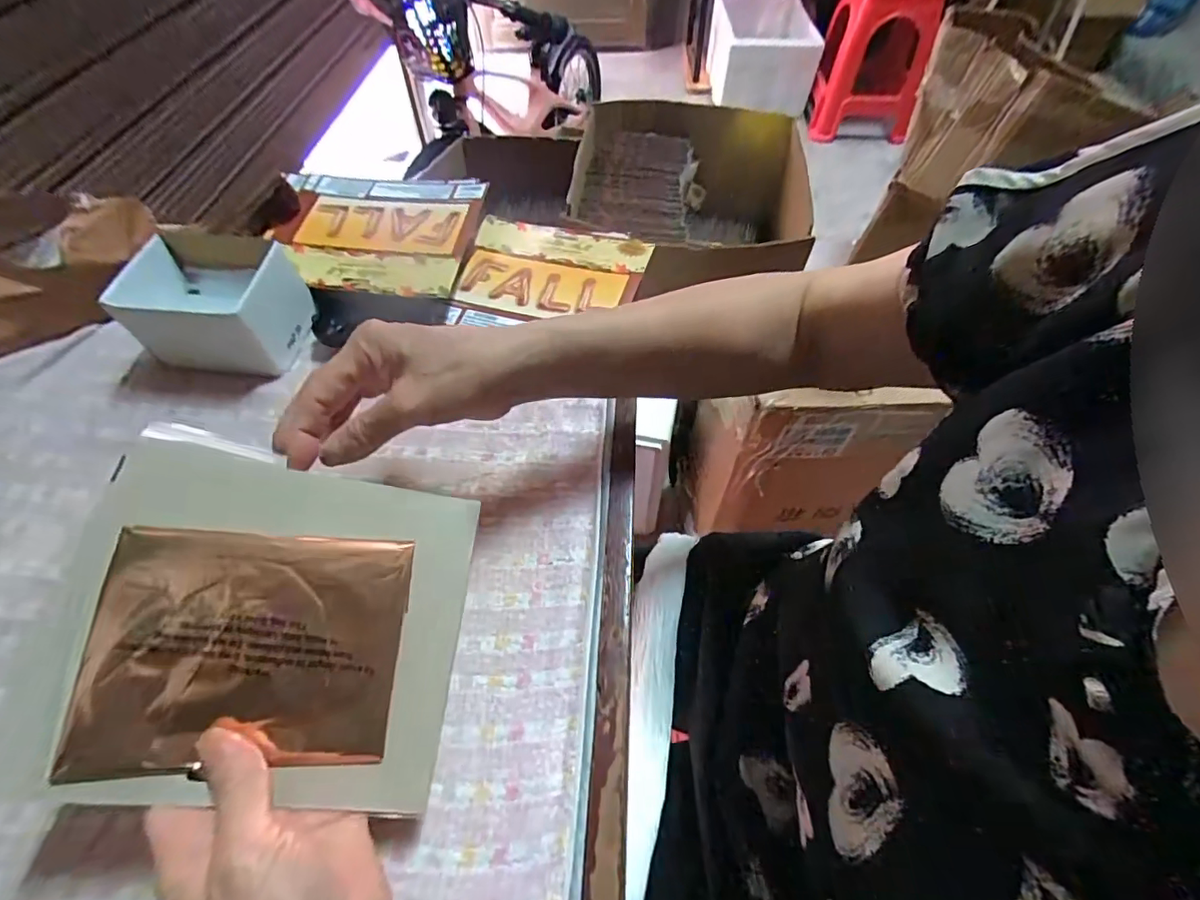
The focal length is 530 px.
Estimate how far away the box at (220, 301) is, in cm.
47.1
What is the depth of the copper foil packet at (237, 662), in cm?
27.1
